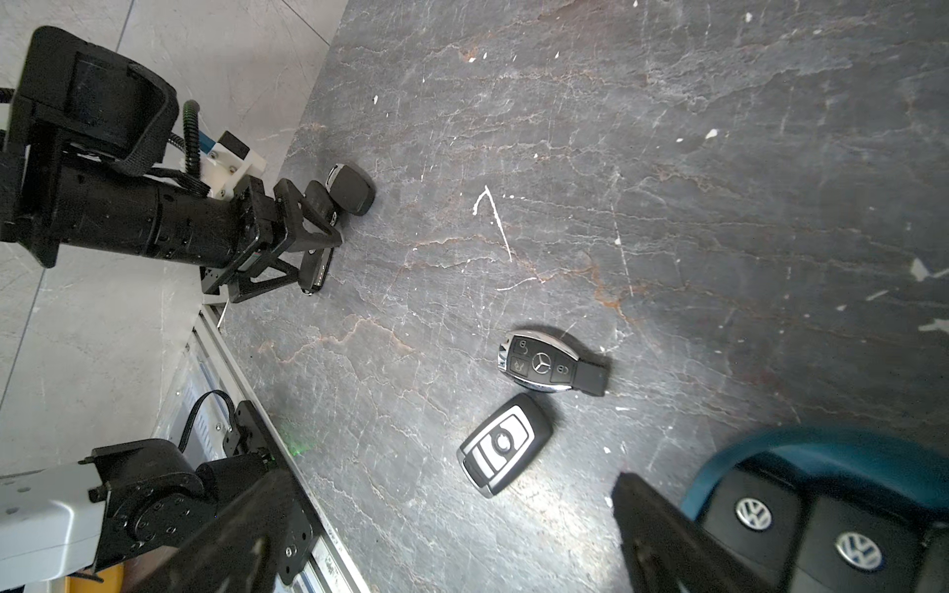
side shift to align with the storage box at x=822, y=441 (mm; use signs: + is right) = 128
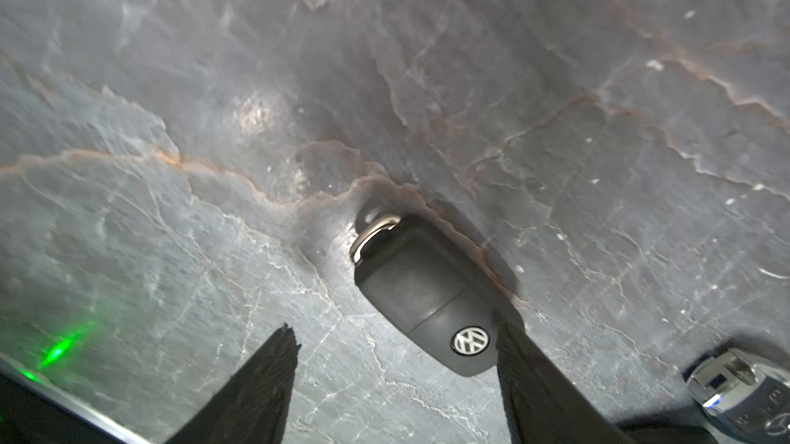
side shift to align with the black car key (mm; use signs: + is right) = 10
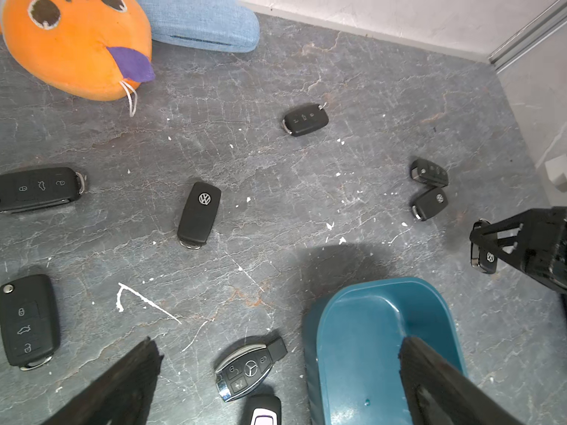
side shift to align with the storage box at x=355, y=349 (mm; use signs: + is right) = 89
